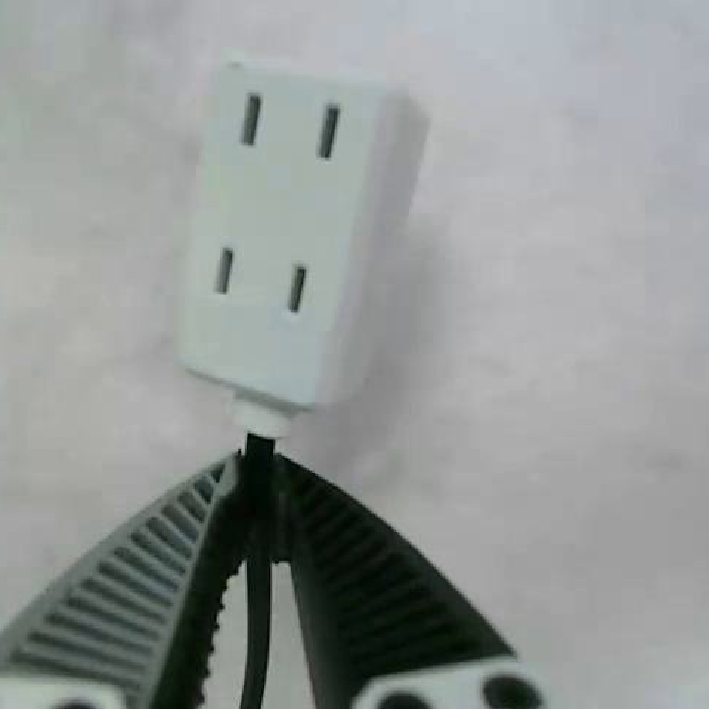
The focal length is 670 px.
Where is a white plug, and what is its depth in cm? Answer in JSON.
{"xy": [309, 166], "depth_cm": 11.6}
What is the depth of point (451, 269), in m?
0.130
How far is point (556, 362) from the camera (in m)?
0.134
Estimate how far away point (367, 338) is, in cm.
13.1
